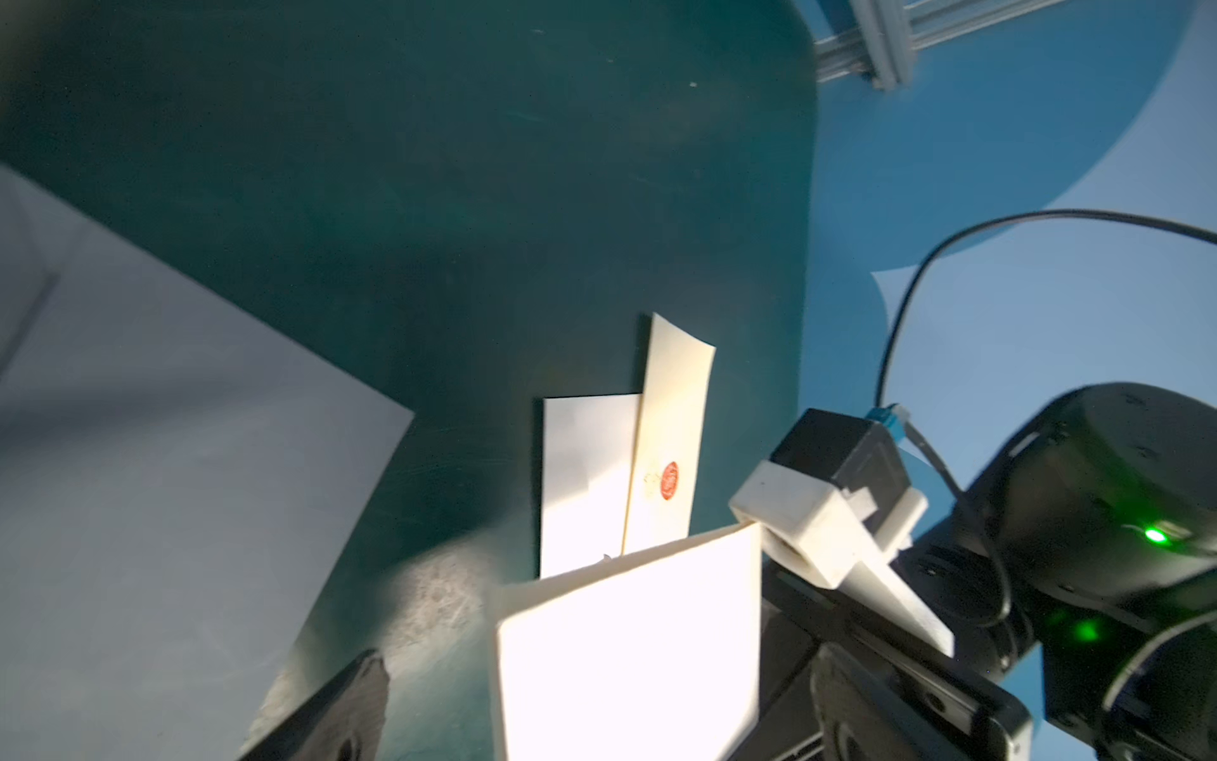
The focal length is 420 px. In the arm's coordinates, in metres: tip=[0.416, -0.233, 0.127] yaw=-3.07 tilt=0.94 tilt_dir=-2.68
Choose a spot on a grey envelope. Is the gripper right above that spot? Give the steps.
Grey envelope: at (165, 494)
Going straight down, the gripper lands at: (560, 626)
Gap right in the picture ≈ -0.054 m
Gap up in the picture ≈ 0.025 m
Picture right, in the arm's axes = (cos(yaw), sin(yaw)) = (cos(-3.07), sin(-3.07)) = (-0.997, -0.072)
Picture up, in the arm's axes = (-sin(yaw), cos(yaw)) = (0.072, -0.997)
Move = gap right × picture right + gap up × picture up = -0.054 × (-0.997, -0.072) + 0.025 × (0.072, -0.997) = (0.056, -0.021) m
Target = tip + move = (0.416, -0.233) + (0.056, -0.021) = (0.472, -0.254) m
Distance to move = √(0.056² + (-0.021)²) = 0.060 m
Lined up (within 0.02 m)? 0.060 ≥ 0.02, so no
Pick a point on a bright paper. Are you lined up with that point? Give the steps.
Bright paper: at (625, 659)
Going straight down, the gripper lands at: (560, 626)
Gap right in the picture ≈ 0.019 m
Gap up in the picture ≈ -0.016 m
Picture right, in the arm's axes = (cos(yaw), sin(yaw)) = (cos(-3.07), sin(-3.07)) = (-0.997, -0.072)
Picture up, in the arm's axes = (-sin(yaw), cos(yaw)) = (0.072, -0.997)
Move = gap right × picture right + gap up × picture up = 0.019 × (-0.997, -0.072) + (-0.016) × (0.072, -0.997) = (-0.020, 0.015) m
Target = tip + move = (0.416, -0.233) + (-0.020, 0.015) = (0.396, -0.218) m
Distance to move = √((-0.020)² + 0.015²) = 0.025 m
Lined up (within 0.02 m)? 0.025 ≥ 0.02, so no
